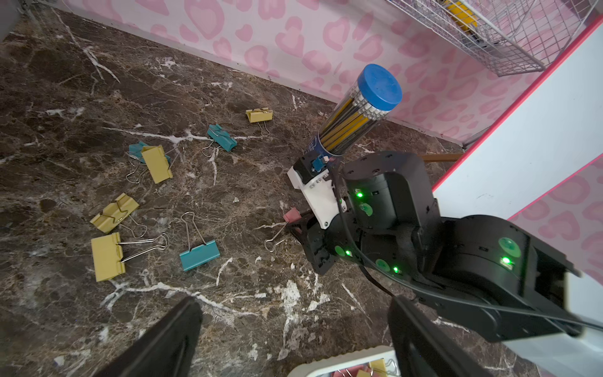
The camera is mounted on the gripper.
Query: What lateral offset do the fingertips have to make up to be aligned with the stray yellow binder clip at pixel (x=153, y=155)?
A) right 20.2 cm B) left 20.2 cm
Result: B)
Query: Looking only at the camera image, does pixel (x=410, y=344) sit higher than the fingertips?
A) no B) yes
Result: A)
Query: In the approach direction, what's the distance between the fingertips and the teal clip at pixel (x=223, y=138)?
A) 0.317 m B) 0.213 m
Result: A)
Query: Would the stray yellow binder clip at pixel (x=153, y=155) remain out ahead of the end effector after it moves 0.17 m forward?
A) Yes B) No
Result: A)
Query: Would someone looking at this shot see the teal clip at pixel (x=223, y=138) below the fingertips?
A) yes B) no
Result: B)
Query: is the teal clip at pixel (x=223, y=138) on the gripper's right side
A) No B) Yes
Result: A)
